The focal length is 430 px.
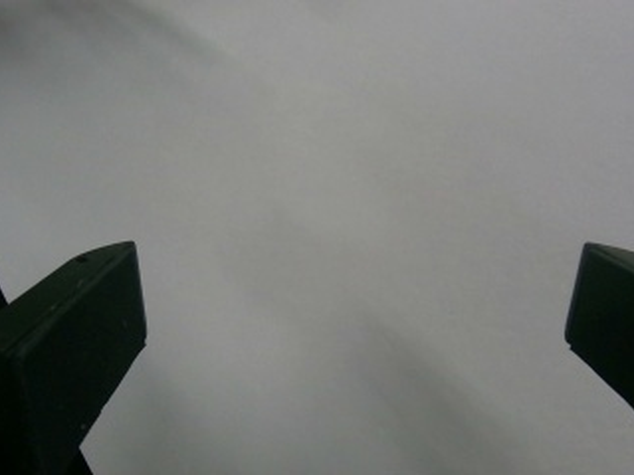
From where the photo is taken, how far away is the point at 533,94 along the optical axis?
21.0 cm

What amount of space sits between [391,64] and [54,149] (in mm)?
186

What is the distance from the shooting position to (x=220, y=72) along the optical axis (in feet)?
0.789

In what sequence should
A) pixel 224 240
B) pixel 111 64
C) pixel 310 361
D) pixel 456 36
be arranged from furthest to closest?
1. pixel 111 64
2. pixel 456 36
3. pixel 224 240
4. pixel 310 361

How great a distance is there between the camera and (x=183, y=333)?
0.174 meters

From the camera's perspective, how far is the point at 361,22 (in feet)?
0.807

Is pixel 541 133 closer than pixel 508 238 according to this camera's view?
No

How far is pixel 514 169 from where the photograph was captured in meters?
0.192

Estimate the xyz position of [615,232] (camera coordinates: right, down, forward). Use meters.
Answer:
(0.120, -0.002, 0.174)

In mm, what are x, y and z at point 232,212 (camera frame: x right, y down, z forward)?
(-39, -11, 197)

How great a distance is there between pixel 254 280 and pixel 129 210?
0.074 m

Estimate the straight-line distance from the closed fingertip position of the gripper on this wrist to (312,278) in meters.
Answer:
0.068

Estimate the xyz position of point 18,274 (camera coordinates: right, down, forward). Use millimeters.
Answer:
(-137, 17, 195)

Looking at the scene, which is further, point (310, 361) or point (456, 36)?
point (456, 36)

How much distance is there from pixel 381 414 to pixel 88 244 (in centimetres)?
14.9

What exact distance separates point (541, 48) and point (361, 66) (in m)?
0.093

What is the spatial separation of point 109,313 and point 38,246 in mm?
154

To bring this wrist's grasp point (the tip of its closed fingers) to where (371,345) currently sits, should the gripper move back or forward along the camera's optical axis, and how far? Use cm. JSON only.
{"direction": "forward", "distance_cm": 5.2}

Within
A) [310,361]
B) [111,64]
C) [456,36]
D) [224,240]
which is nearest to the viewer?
[310,361]

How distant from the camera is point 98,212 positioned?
0.674ft

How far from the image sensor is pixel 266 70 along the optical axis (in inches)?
9.33

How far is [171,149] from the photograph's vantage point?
0.219 m

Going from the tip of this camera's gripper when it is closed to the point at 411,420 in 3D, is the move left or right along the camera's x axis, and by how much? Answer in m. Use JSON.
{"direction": "right", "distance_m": 0.025}

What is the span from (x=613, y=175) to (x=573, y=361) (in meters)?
0.085

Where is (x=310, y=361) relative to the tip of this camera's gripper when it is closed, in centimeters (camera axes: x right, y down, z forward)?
(-1.0, 4.1, 5.1)

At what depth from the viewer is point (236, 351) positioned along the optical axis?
0.169m
